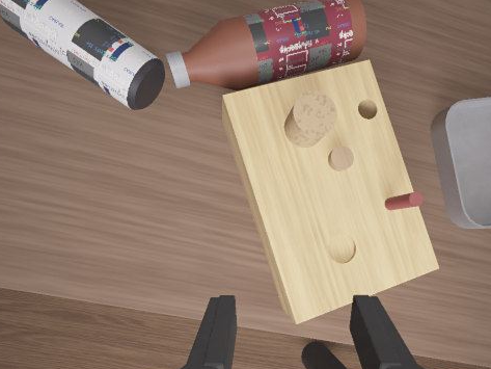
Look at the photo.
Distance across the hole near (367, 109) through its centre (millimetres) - 19 mm
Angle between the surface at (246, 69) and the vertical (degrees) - 37°
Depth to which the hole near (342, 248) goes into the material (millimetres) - 4 mm
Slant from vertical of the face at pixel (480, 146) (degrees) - 90°
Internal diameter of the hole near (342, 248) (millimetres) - 26 mm
